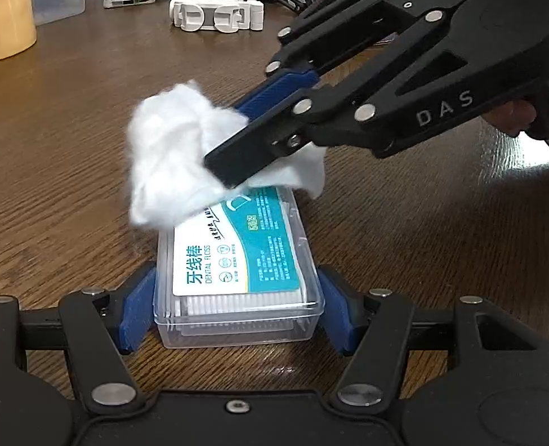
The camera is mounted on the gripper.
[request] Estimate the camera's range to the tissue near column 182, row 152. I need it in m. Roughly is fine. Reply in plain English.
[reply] From the lens, the tissue near column 182, row 152 is about 0.16 m away.
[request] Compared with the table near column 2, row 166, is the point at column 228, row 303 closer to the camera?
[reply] Yes
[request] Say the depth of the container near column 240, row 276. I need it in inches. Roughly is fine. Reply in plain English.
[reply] The container near column 240, row 276 sits 6 in from the camera.
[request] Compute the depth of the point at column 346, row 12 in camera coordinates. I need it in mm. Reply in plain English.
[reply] The point at column 346, row 12 has a depth from the camera of 170 mm.
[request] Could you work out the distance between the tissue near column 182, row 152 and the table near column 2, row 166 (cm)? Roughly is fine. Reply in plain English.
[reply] From the tissue near column 182, row 152 to the table near column 2, row 166 it is 14 cm.
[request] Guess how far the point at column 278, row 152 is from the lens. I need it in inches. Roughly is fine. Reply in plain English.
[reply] The z-distance from the camera to the point at column 278, row 152 is 6 in.
